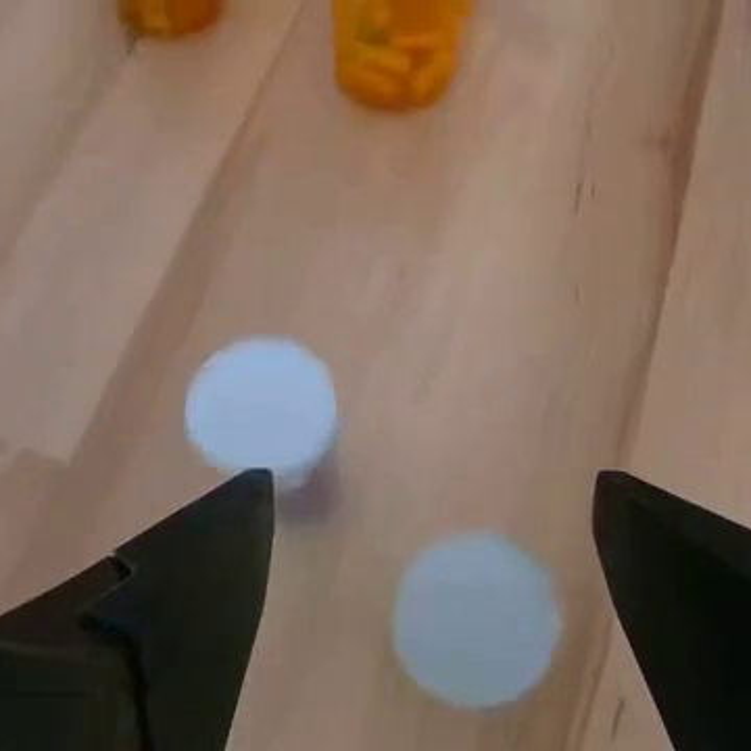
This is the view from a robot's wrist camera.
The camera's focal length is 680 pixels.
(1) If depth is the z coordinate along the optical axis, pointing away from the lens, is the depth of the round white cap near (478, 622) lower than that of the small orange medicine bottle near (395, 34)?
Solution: yes
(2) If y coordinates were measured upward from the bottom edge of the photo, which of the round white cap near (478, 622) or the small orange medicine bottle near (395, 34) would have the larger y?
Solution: the small orange medicine bottle
